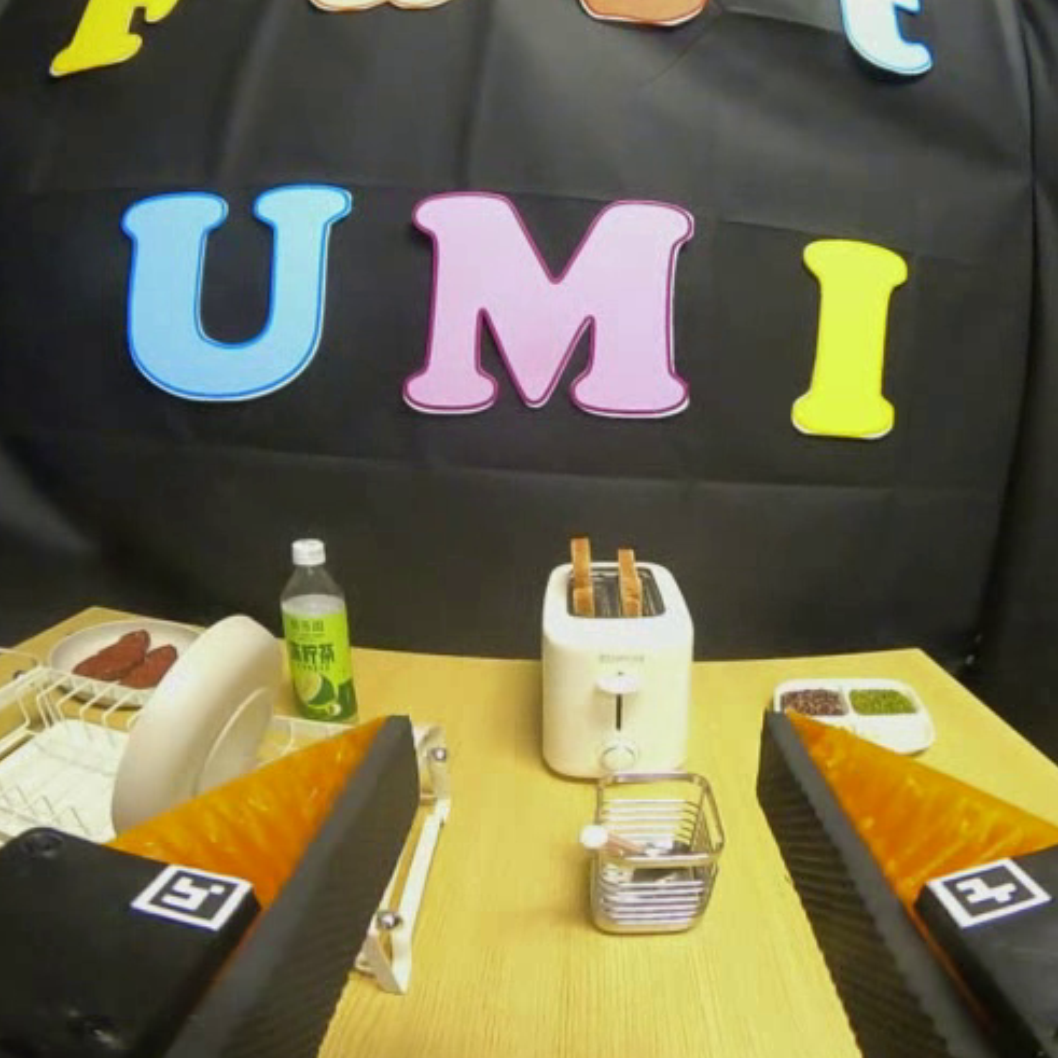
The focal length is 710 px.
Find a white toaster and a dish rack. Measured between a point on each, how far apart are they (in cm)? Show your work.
White toaster: pixel (617, 656), depth: about 51.5 cm
Dish rack: pixel (656, 834), depth: about 40.0 cm
Difference in the image plane: about 11.5 cm
Depth difference = 51.5 - 40.0 = 11.5 cm
Straight-line distance = sqrt(difference in the image plane^2 + depth difference^2) = sqrt(11.5^2 + 11.5^2) = 16.3 cm
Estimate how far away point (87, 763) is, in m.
0.420
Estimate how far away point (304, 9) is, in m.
0.761
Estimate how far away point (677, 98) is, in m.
0.857
